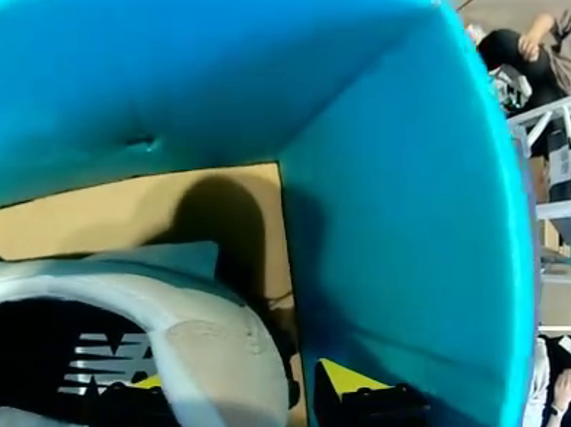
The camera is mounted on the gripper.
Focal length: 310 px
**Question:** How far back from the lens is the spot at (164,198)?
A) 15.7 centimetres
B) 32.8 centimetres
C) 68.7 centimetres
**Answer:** A

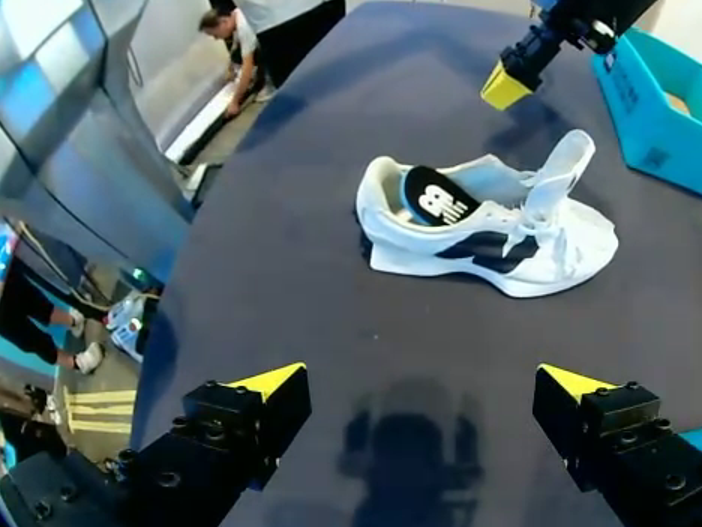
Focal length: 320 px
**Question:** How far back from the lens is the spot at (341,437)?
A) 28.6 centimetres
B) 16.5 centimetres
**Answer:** A

